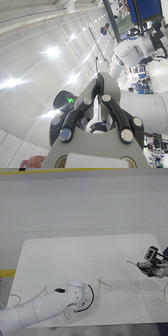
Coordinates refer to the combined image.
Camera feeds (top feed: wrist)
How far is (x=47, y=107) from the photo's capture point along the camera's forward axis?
328.5 cm

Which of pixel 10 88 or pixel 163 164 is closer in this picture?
pixel 10 88

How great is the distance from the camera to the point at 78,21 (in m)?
4.632

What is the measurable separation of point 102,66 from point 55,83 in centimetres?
371.4

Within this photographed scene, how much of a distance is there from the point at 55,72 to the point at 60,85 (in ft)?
1.822

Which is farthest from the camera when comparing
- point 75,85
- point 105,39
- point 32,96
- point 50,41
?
point 105,39

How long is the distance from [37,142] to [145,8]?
4430 mm

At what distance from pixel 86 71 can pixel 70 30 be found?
2287 millimetres

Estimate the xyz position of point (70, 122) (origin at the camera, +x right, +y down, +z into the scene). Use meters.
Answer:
(-0.010, 0.031, 0.073)

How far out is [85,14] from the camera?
5.097 metres

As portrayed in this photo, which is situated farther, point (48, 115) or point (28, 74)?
point (48, 115)

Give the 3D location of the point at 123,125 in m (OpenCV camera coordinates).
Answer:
(0.032, 0.033, 0.064)

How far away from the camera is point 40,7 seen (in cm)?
336.7

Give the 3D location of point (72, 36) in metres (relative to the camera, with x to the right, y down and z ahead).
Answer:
(-0.537, -2.462, 4.278)

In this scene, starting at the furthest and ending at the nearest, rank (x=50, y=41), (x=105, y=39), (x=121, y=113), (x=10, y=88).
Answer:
(x=105, y=39), (x=50, y=41), (x=10, y=88), (x=121, y=113)

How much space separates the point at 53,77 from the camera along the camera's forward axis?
3480mm

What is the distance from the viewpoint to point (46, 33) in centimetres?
338.0

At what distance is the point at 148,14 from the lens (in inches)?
41.41

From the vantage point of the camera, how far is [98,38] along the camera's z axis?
5862 millimetres

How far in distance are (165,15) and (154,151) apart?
5.391 m

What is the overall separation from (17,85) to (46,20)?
2.860 metres

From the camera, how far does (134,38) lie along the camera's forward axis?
0.286 m

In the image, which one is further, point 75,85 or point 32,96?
point 75,85
